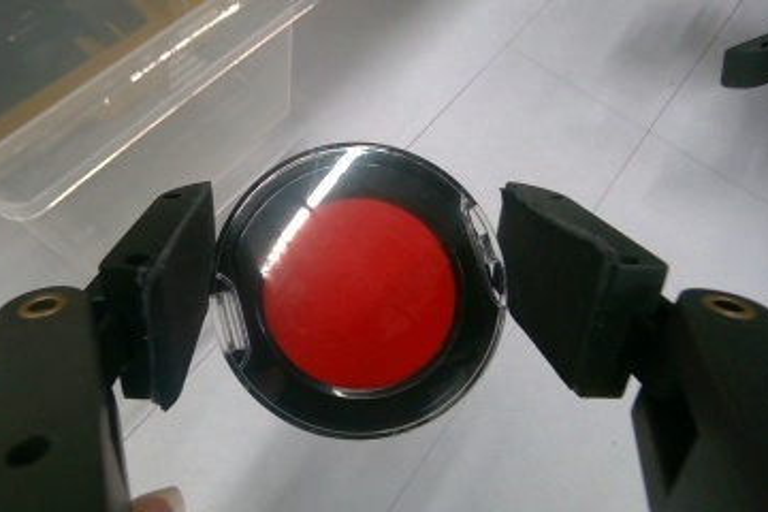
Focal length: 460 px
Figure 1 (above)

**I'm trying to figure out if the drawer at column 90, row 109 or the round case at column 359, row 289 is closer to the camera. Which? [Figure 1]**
Of the drawer at column 90, row 109 and the round case at column 359, row 289, nearest the camera position is the round case.

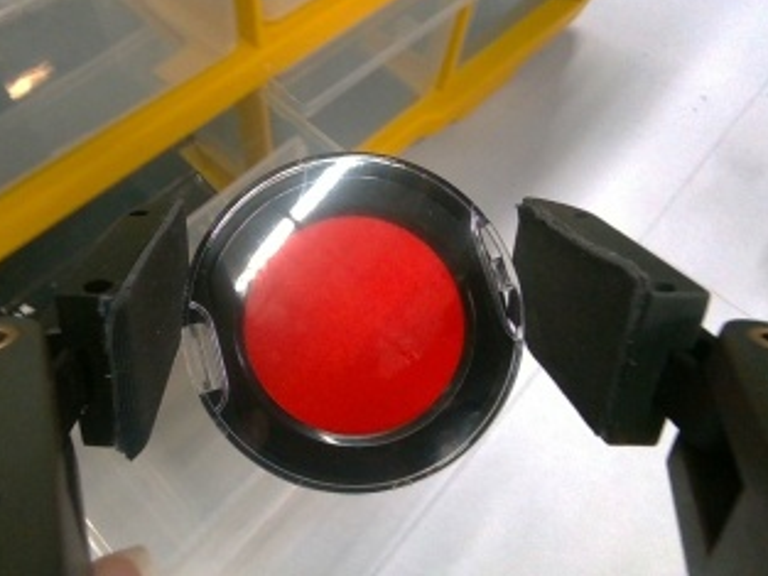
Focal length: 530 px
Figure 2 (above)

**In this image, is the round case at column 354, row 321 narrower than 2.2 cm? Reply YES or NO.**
NO

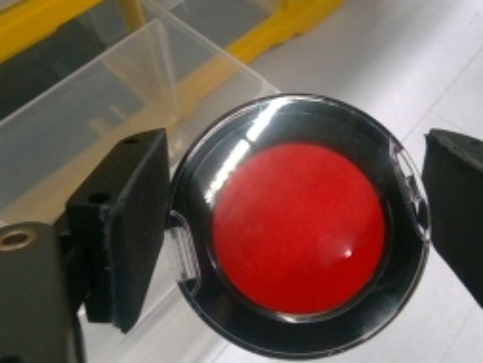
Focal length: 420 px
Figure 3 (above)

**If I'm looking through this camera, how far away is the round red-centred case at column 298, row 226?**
In this image, the depth of the round red-centred case at column 298, row 226 is roughly 8.8 cm.

